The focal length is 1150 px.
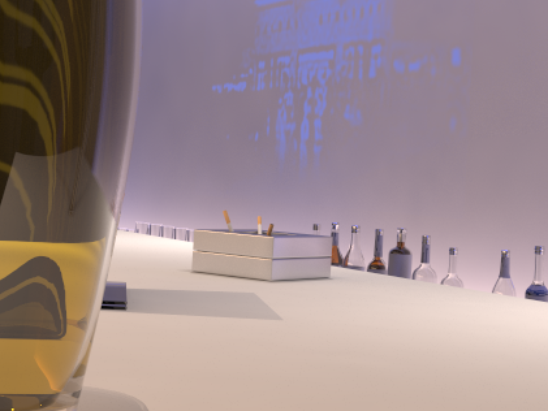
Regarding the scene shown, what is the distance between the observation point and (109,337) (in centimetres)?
81

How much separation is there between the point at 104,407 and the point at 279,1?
4360mm

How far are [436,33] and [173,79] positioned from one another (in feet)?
6.75

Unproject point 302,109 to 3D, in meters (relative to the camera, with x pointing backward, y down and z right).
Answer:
(-4.63, -0.39, 0.12)

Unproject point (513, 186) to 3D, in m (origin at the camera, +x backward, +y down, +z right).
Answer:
(-3.55, -0.06, 0.74)

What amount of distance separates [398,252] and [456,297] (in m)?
2.33

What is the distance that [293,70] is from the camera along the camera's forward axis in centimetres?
471

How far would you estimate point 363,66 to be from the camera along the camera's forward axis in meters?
4.27

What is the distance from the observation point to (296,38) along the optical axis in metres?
4.70

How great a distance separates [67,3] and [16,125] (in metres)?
0.05

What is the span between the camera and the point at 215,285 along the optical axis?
124cm

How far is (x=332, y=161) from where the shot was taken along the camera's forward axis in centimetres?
443

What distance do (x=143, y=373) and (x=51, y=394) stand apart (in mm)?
203

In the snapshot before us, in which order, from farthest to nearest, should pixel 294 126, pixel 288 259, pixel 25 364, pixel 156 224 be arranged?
pixel 156 224 → pixel 294 126 → pixel 288 259 → pixel 25 364

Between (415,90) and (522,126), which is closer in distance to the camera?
(522,126)

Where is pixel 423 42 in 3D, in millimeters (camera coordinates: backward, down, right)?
(-3965, -567, 520)

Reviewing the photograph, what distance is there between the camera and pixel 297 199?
4.64m

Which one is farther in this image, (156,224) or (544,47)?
(156,224)

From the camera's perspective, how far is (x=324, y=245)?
140 centimetres

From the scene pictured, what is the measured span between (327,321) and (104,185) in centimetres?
52

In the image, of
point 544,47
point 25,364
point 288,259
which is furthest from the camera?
point 544,47

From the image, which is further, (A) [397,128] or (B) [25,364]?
(A) [397,128]

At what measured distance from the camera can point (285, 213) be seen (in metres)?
4.71
